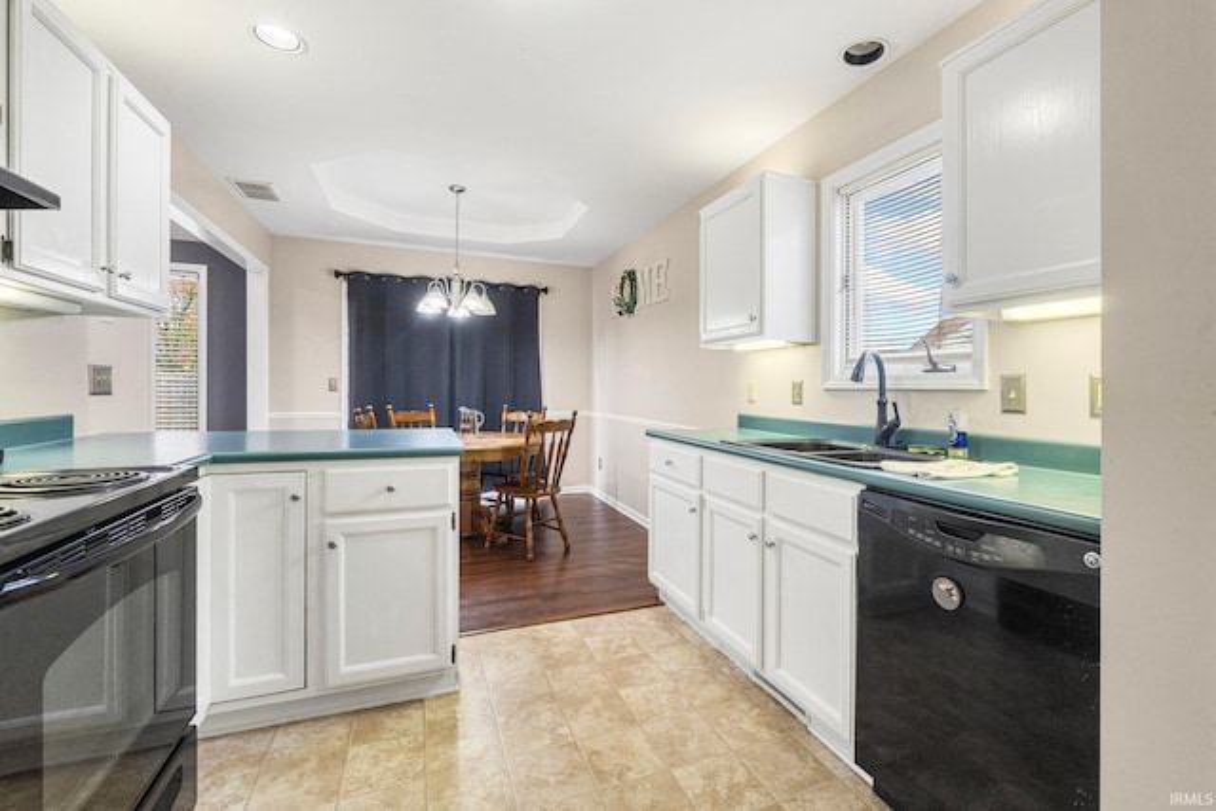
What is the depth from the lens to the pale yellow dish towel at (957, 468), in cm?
156.0
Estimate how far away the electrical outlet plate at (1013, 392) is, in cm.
177.1
